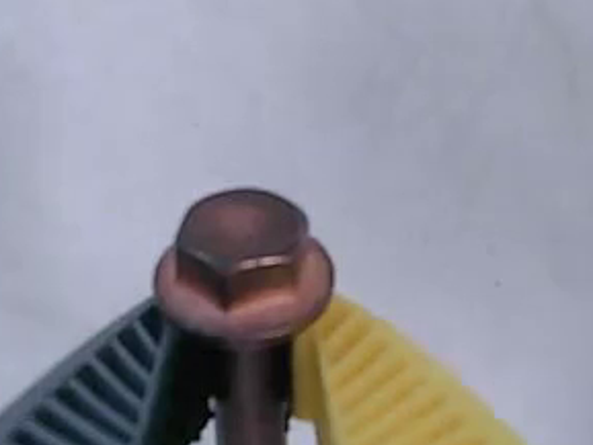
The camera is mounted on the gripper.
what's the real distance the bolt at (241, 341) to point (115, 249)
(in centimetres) 10.4cm
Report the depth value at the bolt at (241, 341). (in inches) 4.4in
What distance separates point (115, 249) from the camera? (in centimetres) 21.0cm
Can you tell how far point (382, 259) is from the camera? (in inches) 8.2in
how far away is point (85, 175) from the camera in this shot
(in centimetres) 20.4cm
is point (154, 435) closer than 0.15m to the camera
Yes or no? yes
